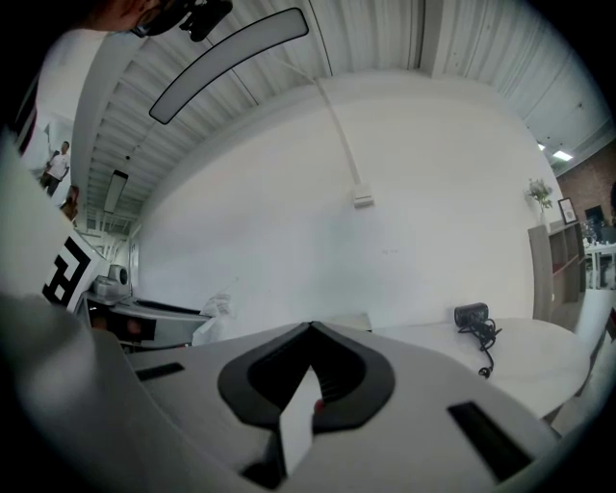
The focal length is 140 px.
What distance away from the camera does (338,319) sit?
56.5 centimetres

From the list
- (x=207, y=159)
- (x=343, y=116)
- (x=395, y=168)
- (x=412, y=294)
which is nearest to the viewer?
(x=412, y=294)

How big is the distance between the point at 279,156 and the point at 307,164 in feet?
0.684

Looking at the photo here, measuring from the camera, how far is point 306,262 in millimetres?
661

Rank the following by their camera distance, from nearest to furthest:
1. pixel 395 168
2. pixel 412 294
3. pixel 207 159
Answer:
pixel 412 294 → pixel 395 168 → pixel 207 159

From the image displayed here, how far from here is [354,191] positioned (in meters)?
0.585

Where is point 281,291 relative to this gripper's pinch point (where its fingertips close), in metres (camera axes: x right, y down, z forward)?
(-0.138, 0.145, 0.578)

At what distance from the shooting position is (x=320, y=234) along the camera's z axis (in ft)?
2.146

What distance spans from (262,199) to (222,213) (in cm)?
32.9

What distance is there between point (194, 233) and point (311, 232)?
37.54 inches

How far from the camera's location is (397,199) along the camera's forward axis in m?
0.567

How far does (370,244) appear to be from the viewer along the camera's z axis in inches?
23.10

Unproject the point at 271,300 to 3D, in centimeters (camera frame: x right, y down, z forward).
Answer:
(-19.7, 25.2, 69.5)

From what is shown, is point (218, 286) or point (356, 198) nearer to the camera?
point (356, 198)

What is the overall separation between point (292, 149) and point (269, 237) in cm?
53.7

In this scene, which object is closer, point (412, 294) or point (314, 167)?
point (412, 294)

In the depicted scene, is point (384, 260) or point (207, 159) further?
point (207, 159)

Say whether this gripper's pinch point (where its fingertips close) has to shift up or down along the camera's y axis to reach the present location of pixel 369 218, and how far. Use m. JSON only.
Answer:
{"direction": "up", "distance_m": 0.192}

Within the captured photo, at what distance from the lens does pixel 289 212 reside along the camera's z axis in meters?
0.716

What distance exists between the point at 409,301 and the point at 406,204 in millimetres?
409

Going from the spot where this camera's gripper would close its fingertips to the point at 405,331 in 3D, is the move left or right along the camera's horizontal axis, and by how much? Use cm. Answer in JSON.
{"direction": "right", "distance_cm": 35.9}

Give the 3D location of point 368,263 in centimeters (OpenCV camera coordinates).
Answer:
(23.4, 5.4, 58.1)

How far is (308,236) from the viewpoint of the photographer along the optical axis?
671 millimetres

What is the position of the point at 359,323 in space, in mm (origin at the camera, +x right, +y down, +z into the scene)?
(171, 260, 479)

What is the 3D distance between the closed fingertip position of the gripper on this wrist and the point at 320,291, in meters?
0.540

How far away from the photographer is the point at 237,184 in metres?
0.863

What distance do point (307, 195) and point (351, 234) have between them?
0.949ft
